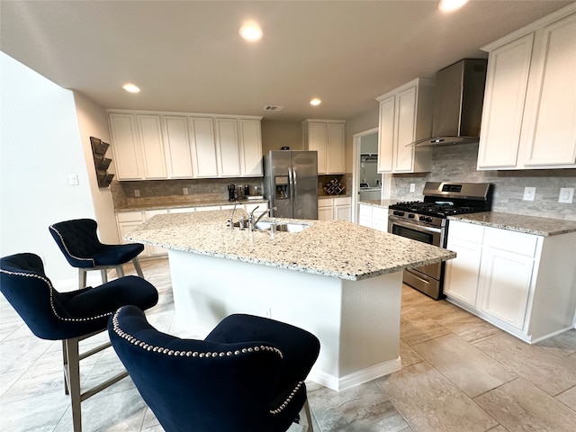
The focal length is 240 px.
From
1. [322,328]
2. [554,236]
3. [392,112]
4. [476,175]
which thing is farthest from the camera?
[392,112]

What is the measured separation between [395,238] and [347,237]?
0.97ft

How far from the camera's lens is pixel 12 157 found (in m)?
2.64

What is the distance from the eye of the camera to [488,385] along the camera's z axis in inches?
57.6

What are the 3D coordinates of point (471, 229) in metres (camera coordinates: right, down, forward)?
(1.58, 0.11, 2.09)

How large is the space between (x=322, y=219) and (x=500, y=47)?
3.25m

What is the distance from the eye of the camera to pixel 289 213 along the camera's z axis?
4.30m

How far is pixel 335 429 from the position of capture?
1229mm

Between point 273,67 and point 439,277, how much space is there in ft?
8.69

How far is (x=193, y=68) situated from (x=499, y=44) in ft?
8.92

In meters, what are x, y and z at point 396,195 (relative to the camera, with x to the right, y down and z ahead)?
(1.64, -0.31, 3.67)

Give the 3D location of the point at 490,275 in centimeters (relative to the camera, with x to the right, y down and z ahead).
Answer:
(166, 49, 198)

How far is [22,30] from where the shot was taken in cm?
170

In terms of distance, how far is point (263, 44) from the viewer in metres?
1.99

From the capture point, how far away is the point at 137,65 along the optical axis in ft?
7.42

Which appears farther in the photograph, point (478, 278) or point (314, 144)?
point (314, 144)

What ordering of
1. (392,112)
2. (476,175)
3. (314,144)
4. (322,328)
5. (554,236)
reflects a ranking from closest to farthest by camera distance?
(322,328) < (554,236) < (476,175) < (392,112) < (314,144)

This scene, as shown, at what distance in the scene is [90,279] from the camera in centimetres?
305

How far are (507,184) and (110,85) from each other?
424cm

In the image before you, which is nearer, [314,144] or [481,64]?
[481,64]

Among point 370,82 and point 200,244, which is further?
point 370,82

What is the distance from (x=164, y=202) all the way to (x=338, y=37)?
144 inches

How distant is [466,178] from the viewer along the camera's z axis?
2.67 metres
